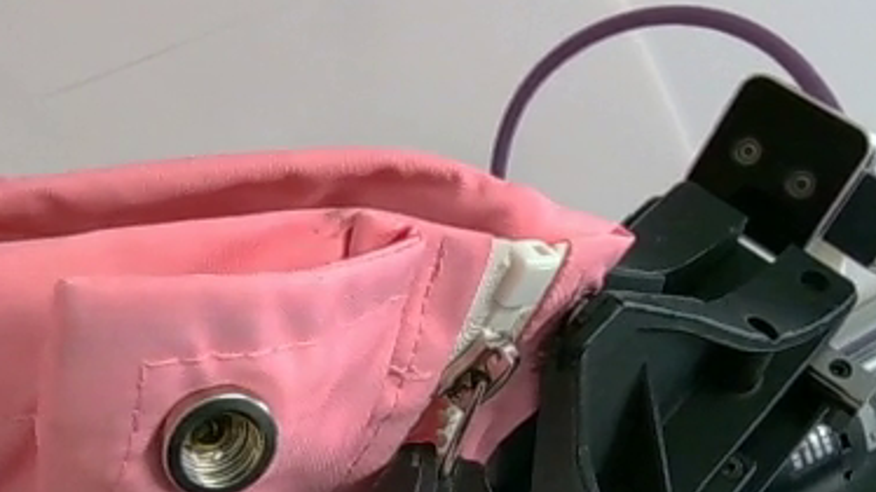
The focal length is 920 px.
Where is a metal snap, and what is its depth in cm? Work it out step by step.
Position in the image: (219, 429)
Endpoints: (165, 443), (275, 443)
Span in the image = 275 - 165 = 110 px
Actual span ≈ 1.3 cm
Depth = focal length · actual span / span in the image = 920 · 1.3 / 110 = 10.9 cm
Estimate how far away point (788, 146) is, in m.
0.261
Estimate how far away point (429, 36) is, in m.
0.627
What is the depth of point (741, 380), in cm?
21.4
